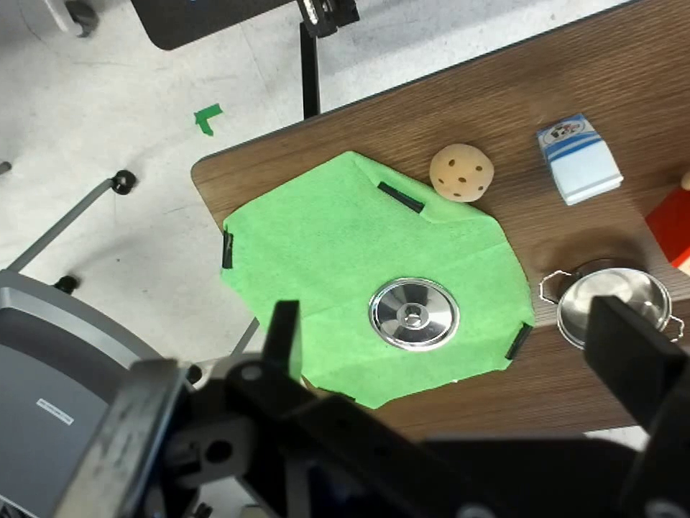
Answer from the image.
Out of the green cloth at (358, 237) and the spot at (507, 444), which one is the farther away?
the green cloth at (358, 237)
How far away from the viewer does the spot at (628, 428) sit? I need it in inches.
23.5 inches
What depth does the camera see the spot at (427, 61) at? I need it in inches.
45.0 inches
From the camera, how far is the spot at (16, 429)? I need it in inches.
25.3 inches
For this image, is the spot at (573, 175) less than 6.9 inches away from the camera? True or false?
false
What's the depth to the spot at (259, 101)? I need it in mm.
1260 millimetres
